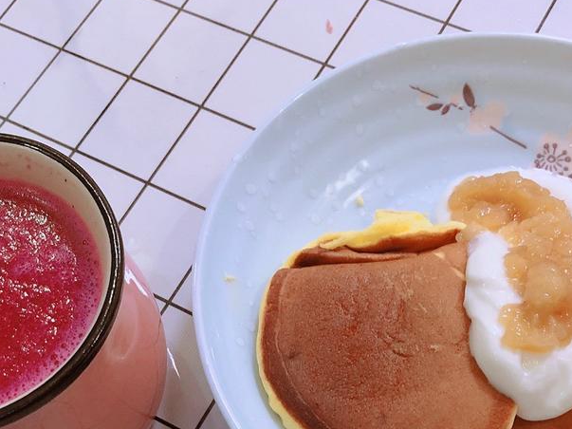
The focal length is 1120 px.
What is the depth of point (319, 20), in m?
0.452
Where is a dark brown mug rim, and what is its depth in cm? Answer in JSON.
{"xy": [23, 400], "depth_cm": 28.8}
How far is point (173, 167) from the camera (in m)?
0.427
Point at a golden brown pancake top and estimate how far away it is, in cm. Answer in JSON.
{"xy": [381, 358], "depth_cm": 33.9}
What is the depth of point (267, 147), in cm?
37.9
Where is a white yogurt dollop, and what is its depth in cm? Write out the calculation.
Position in the image: (496, 290)
Edge pixels: (539, 169), (539, 419)
Span in the image = 419 − 169 = 250 px
Actual span ≈ 7.4 cm
Depth = focal length × actual span / span in the image = 1120 × 7.4 / 250 = 33.2 cm
